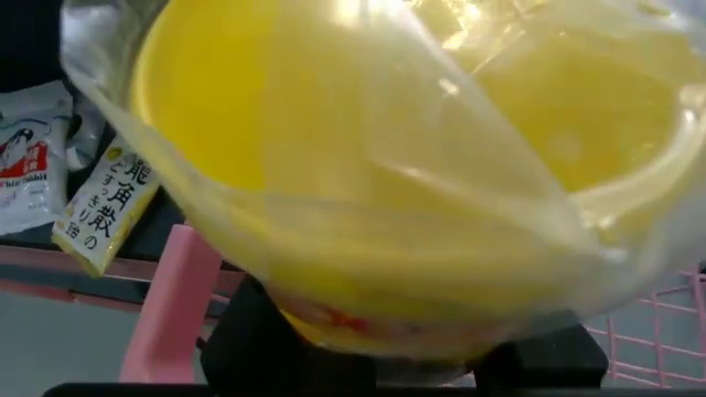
Estimate the extra distance from the camera to the spot at pixel (30, 286) compared with the spot at pixel (151, 204). Tell me briefly.
Something like 57.8 centimetres.
Does the spot at pixel (78, 347) lie beyond 200 centimetres of the camera?
No
From the camera's viewpoint, is the spot at pixel (61, 263) closer in than the spot at pixel (178, 314)?
No
For this image, determine the depth of the spot at pixel (99, 214). Tell me briefly.
Approximately 45.5 centimetres.
